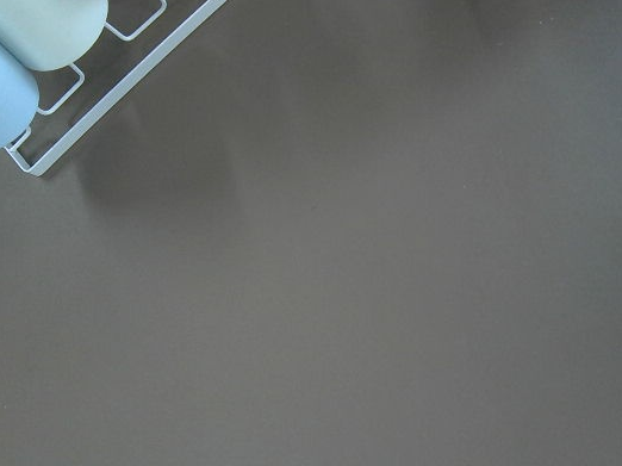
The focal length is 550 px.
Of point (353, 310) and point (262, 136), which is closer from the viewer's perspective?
point (353, 310)

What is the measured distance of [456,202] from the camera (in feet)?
1.274

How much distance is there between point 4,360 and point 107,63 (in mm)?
245

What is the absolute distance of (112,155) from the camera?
1.437ft

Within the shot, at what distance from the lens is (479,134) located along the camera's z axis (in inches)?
15.44

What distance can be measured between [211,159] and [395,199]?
0.142 metres

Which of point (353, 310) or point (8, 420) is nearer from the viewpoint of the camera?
point (353, 310)

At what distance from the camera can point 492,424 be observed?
36.4 centimetres

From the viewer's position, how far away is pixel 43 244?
1.435 ft

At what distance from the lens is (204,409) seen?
398 millimetres

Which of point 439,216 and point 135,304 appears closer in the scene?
point 439,216

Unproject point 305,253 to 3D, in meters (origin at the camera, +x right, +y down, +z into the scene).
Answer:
(-0.004, 0.015, 0.401)

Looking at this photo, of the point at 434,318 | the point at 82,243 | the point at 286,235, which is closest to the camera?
the point at 434,318

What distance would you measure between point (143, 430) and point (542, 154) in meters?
0.346

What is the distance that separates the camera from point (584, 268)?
1.207ft

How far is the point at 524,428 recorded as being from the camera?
0.360 m

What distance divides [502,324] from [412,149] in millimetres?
137

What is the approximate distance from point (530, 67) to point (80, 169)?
1.137ft

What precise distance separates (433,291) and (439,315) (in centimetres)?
1.7

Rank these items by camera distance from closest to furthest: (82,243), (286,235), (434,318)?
1. (434,318)
2. (286,235)
3. (82,243)

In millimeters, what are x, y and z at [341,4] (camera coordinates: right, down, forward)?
(23, -172, 423)

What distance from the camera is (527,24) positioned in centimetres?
39.7

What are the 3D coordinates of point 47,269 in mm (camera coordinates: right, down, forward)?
(-205, 29, 434)
